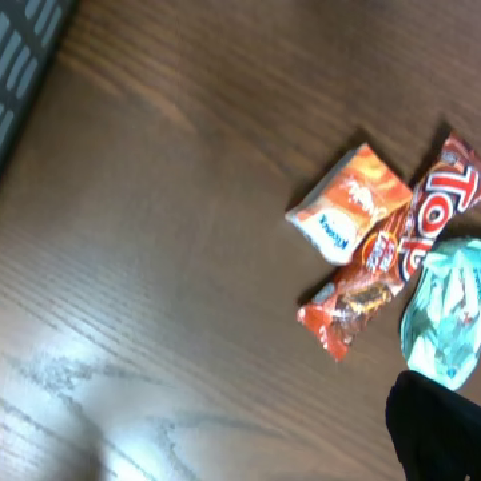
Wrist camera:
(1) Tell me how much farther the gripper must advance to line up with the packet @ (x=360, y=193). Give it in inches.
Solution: Estimated 8.3 inches.
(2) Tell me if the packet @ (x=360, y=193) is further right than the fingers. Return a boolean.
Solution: True
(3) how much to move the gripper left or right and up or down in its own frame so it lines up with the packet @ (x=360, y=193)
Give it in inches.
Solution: It's 5.0 inches right and 1.1 inches down in the gripper's frame.
